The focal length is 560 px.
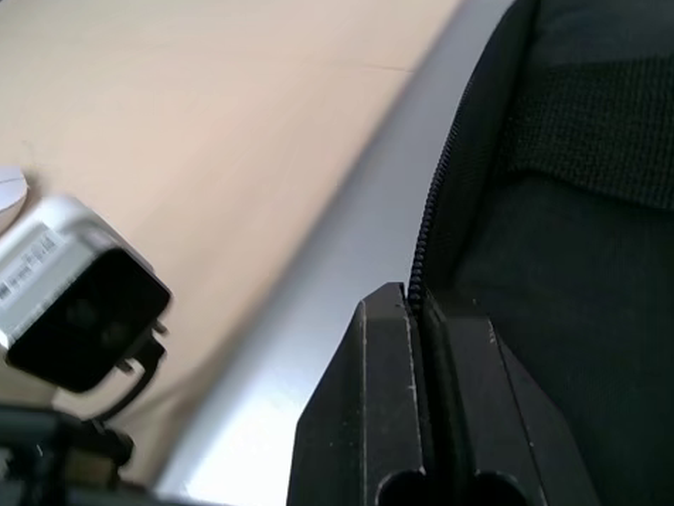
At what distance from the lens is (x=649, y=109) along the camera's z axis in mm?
122

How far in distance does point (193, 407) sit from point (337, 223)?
0.084 m

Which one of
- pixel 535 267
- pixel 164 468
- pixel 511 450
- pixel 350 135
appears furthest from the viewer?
pixel 350 135

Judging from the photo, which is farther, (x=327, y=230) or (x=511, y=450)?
(x=327, y=230)

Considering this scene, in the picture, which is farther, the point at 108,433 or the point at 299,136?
the point at 299,136

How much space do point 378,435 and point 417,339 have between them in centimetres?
1.8

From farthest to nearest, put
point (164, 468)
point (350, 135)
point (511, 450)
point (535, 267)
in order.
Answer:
point (350, 135) → point (164, 468) → point (535, 267) → point (511, 450)

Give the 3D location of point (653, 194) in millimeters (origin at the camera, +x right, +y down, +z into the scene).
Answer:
(69, -13, 117)

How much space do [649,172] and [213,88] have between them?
266 mm

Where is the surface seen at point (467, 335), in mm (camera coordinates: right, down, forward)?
(18, 11, 75)

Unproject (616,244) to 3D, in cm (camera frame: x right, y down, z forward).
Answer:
(5.9, -0.2, 11.4)

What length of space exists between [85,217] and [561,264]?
117mm

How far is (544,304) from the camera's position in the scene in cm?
11.0

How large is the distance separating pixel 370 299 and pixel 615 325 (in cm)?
5.0

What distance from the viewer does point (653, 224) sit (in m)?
0.115

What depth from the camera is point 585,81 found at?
0.133 metres

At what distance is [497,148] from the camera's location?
0.131 metres

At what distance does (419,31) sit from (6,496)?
0.861 ft

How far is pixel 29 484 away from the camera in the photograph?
114mm

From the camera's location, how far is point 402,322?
0.260ft

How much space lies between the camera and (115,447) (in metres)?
0.138

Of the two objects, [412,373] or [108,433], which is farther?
[108,433]

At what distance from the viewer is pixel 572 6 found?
6.38 inches
